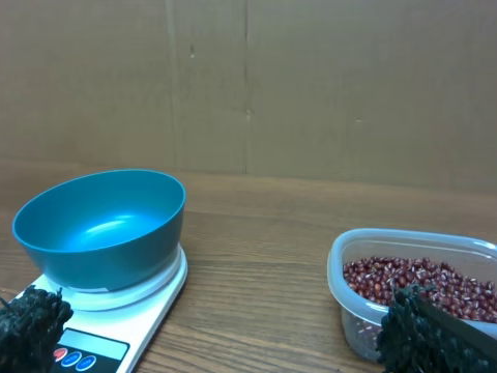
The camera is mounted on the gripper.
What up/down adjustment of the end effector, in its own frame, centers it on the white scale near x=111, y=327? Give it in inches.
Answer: You'd move 6.6 in down.
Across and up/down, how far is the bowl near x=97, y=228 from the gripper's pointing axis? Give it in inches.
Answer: Move the gripper 6.2 in left and 5.7 in down.
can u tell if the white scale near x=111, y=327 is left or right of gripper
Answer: The white scale near x=111, y=327? left.
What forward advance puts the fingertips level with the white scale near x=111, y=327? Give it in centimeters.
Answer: 14.6 cm forward.
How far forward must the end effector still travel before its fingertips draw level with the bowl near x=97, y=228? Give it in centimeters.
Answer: 27.5 cm or so.
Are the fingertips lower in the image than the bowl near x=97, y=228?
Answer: Yes.
